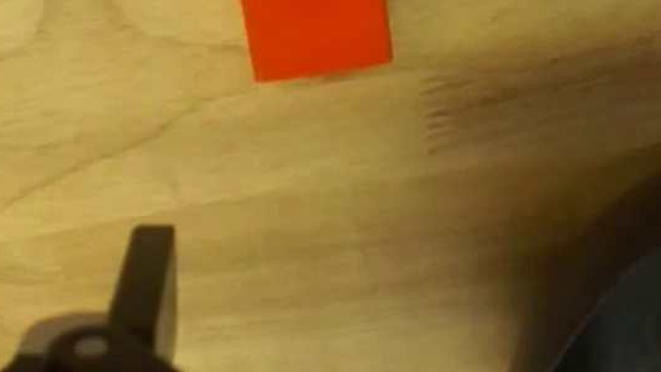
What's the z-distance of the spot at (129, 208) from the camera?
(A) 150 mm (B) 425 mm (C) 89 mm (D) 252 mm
(D) 252 mm
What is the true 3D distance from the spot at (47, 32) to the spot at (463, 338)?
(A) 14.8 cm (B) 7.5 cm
(A) 14.8 cm
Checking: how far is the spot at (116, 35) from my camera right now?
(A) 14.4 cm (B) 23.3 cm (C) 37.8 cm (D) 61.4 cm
(B) 23.3 cm
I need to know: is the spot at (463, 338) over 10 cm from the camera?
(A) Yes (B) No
(A) Yes
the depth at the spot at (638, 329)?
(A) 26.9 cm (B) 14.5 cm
(A) 26.9 cm
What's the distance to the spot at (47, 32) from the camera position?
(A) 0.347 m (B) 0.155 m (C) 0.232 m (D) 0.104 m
(C) 0.232 m
